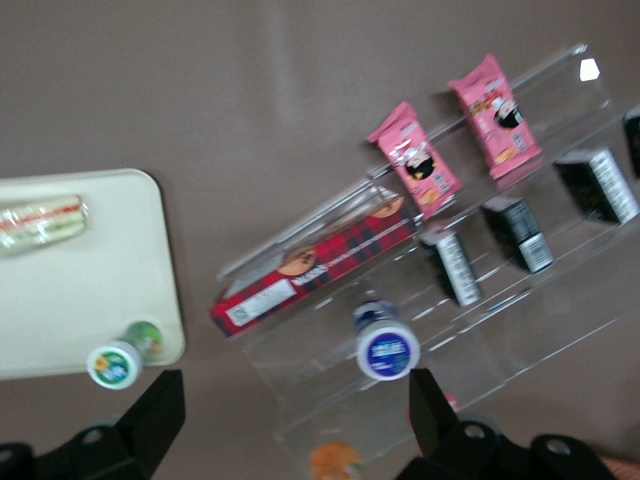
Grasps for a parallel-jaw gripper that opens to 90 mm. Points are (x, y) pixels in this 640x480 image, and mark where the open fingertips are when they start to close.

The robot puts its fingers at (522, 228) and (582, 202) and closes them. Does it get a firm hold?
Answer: No

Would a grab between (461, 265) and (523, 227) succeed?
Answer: No

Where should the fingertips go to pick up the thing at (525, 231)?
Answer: [[475, 218], [546, 238]]

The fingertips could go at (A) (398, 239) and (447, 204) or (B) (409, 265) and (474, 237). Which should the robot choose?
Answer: B

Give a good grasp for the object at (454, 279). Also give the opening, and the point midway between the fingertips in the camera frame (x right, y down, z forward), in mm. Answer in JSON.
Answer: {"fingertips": [[423, 274], [469, 251]], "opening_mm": 53, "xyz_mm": [126, 23, 399]}

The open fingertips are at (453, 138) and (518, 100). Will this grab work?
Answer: Yes

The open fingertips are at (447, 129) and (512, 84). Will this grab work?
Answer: Yes

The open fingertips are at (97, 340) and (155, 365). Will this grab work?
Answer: Yes

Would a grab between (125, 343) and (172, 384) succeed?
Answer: No

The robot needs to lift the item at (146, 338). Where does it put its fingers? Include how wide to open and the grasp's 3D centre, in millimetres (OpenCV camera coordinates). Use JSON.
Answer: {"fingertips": [[101, 334], [148, 376]], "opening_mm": 78, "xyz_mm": [-249, 144, 479]}

